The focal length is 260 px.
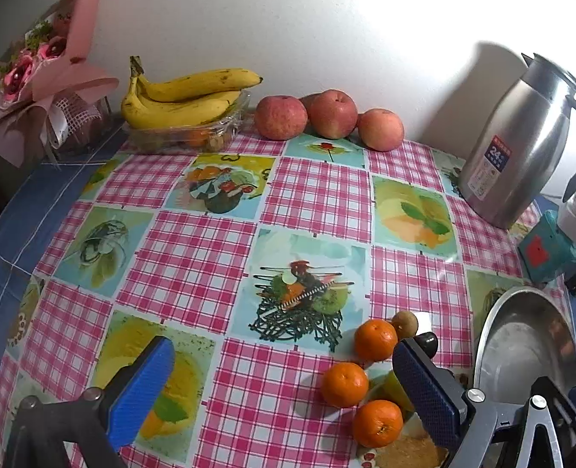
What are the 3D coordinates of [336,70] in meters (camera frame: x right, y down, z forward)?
(0.080, -0.268, 0.363)

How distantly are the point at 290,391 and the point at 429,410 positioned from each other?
0.144 m

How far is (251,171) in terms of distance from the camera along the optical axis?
33.8cm

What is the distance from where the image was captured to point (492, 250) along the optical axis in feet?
0.932

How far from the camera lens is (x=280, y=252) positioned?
267 millimetres

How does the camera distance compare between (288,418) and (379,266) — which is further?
(379,266)

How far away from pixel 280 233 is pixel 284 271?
0.046 m

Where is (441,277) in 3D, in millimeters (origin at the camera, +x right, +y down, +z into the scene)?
(173, 45, 257)

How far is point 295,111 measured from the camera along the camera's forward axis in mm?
357

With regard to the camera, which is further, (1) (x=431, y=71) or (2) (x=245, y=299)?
(1) (x=431, y=71)

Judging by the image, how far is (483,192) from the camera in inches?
12.02

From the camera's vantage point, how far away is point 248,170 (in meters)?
0.339

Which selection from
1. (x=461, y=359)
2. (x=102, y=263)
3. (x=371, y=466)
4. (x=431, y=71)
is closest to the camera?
(x=371, y=466)

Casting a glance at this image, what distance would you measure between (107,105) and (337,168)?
19.56 inches

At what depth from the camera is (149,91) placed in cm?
32.9

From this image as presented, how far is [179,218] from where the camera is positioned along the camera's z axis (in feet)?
0.946

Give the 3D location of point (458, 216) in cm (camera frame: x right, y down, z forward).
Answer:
(24.0, -3.1, 31.5)

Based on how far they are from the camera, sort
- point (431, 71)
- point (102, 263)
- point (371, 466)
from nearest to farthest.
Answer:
point (371, 466) → point (102, 263) → point (431, 71)

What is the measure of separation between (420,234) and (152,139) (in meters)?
0.398

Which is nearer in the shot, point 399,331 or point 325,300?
point 399,331

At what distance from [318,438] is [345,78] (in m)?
0.473

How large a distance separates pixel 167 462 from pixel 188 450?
0.024m

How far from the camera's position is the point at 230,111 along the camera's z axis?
0.347m
